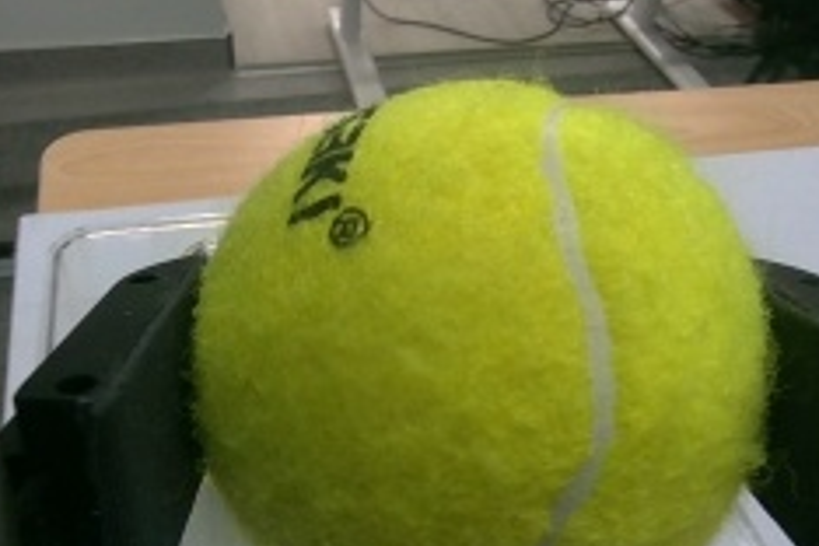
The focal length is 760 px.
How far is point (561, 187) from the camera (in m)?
0.076
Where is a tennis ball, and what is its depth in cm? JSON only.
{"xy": [481, 316], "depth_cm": 7.3}
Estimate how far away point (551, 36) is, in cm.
196.2
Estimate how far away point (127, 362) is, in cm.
8.0
